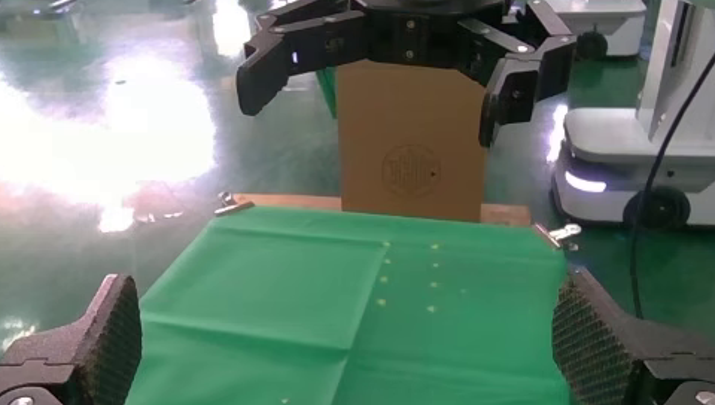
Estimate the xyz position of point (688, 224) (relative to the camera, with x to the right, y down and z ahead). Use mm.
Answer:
(1104, 78, 2264)

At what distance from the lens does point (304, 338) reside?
0.814 m

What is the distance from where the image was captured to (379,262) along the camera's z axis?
970mm

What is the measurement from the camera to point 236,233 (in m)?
1.009

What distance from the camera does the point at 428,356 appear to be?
800 mm

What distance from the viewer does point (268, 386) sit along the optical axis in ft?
2.422

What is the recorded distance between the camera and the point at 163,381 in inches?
28.73

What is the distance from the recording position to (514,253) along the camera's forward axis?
39.92 inches

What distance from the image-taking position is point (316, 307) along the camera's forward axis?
87.1 centimetres

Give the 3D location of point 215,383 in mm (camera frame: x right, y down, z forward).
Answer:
(-167, 212, 735)

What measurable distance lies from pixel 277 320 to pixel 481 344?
264 millimetres

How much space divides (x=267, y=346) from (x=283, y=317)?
0.190 feet

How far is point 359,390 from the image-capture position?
0.742 metres

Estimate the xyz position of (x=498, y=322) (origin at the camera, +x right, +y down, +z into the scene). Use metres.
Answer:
(0.184, 0.160, 0.866)
